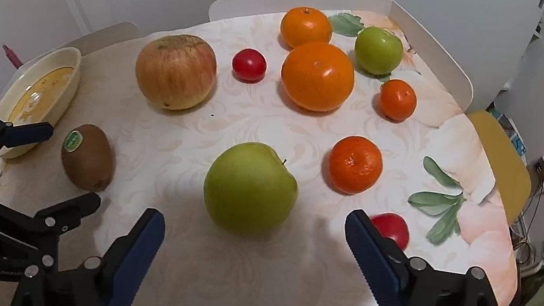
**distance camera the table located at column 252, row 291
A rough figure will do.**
Around 13 cm.

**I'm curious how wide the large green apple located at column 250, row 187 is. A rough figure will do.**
About 5 cm across.

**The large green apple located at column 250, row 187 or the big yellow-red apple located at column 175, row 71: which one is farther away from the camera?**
Farther: the big yellow-red apple

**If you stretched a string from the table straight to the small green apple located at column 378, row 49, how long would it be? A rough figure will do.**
23 cm or so.

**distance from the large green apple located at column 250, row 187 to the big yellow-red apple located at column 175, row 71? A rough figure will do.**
Best guess: 11 cm.

